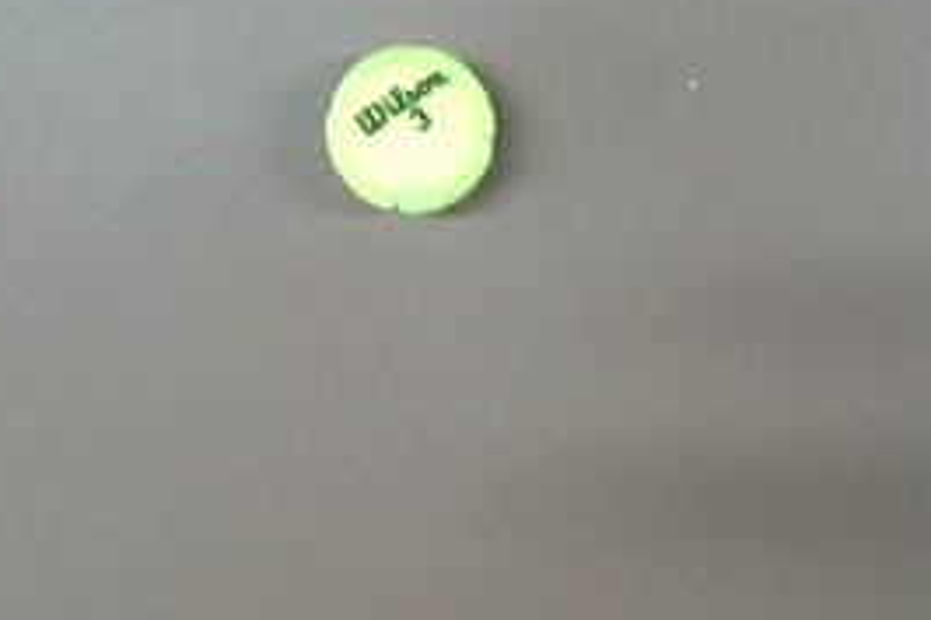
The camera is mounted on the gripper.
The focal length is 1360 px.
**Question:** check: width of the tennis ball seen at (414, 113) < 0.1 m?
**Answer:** Yep

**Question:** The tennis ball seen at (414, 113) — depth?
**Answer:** 53.5 cm

